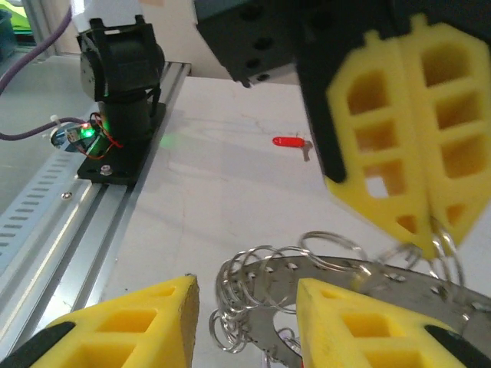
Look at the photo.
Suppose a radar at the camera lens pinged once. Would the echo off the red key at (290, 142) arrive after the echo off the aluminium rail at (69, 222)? Yes
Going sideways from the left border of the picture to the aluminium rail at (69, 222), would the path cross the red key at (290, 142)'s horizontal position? No
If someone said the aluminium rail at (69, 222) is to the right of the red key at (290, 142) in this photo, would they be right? No
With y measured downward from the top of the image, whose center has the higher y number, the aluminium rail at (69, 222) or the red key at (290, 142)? The aluminium rail
